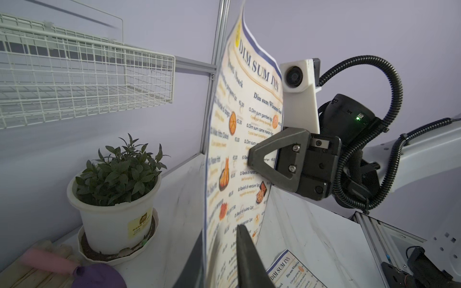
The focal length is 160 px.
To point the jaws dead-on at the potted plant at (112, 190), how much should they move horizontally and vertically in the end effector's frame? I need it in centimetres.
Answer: left by 22 cm, down by 13 cm
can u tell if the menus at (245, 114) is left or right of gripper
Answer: right
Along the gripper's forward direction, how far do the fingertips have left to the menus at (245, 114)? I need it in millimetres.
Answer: ~61 mm
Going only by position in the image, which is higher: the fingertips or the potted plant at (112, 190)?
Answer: the potted plant at (112, 190)
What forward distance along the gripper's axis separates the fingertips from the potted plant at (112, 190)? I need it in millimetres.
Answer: ~177 mm
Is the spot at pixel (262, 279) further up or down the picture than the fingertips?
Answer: down
